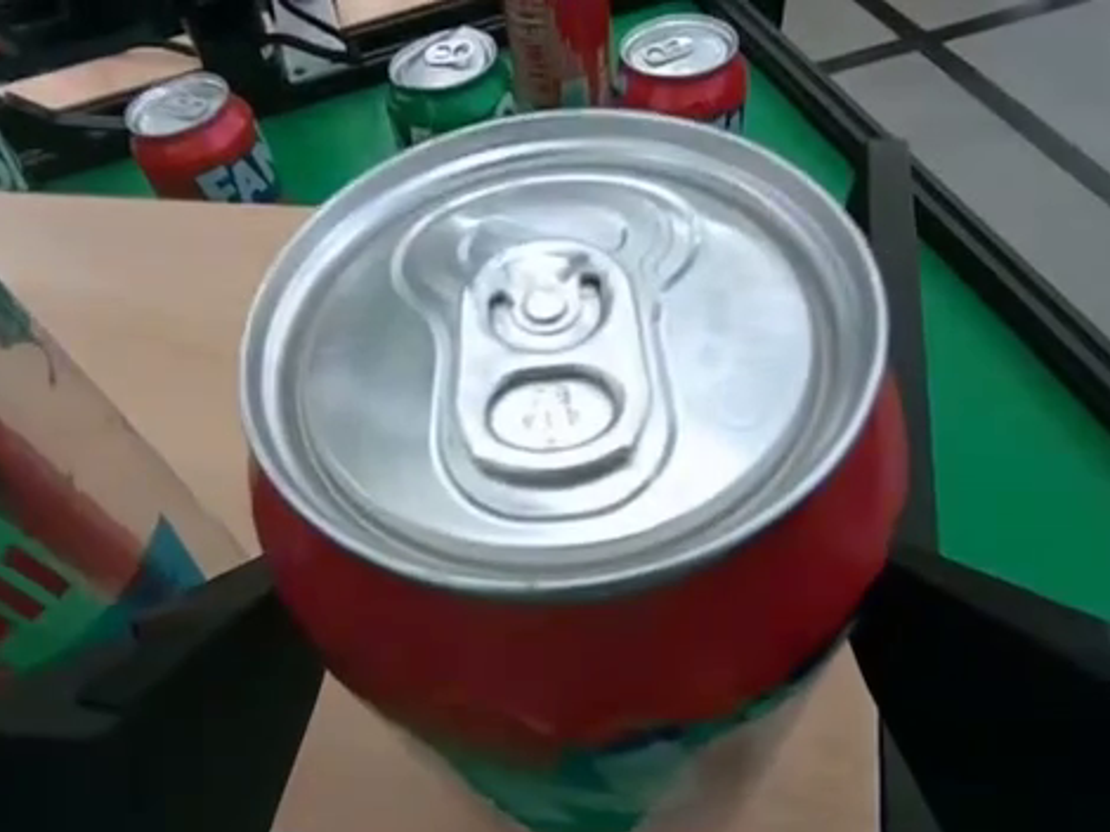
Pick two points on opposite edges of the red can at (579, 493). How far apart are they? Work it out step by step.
Real size: about 6.4 cm
Opposite edges: (544, 113), (606, 770)
Size in pixels = sqrt((606 - 544)^2 + (770 - 113)^2) = 660 px
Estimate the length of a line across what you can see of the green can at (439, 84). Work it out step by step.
Real size: about 6.0 cm
Opposite edges: (387, 101), (504, 63)
Size in pixels = sqrt((504 - 387)^2 + (101 - 63)^2) = 123 px
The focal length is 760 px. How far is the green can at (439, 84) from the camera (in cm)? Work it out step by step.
Distance from the camera = focal length * real size / size in pixels = 760 * 6.0 / 123 = 37.1 cm
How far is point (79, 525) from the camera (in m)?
0.110
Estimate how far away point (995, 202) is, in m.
1.611
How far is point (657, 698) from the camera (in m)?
0.062
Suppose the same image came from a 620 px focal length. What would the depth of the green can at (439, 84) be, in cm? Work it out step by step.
Distance from the camera = focal length * real size / size in pixels = 620 * 6.0 / 123 = 30.2 cm
